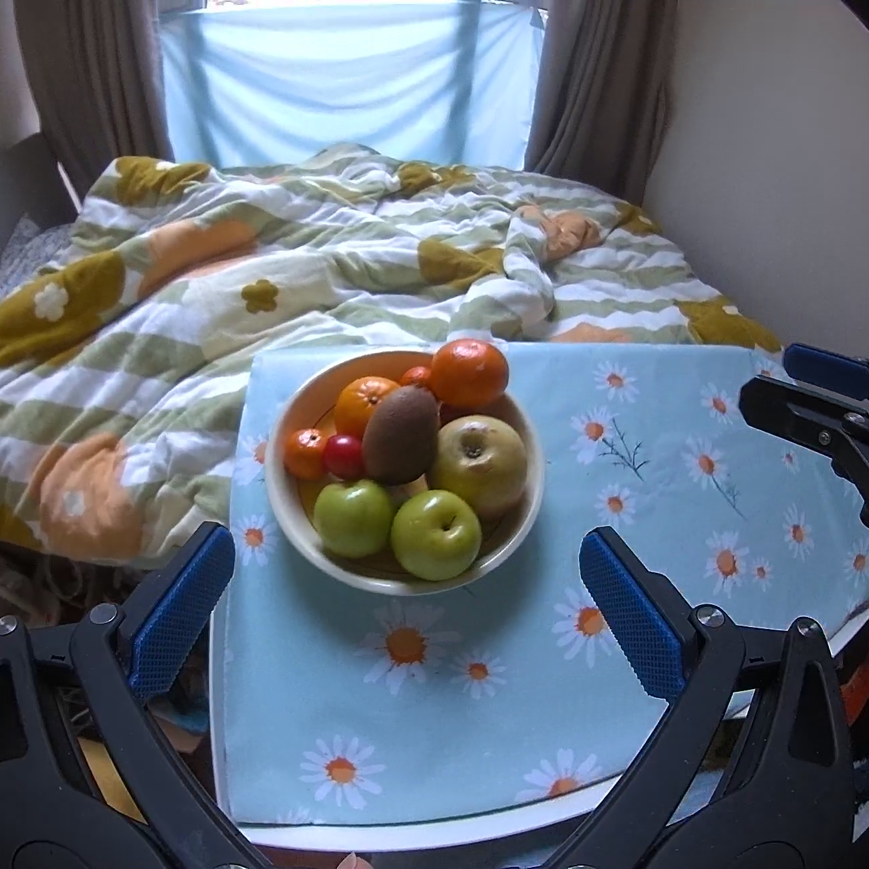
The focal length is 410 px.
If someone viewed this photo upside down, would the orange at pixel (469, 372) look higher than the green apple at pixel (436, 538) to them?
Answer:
no
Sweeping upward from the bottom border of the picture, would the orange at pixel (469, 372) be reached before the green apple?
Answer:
no
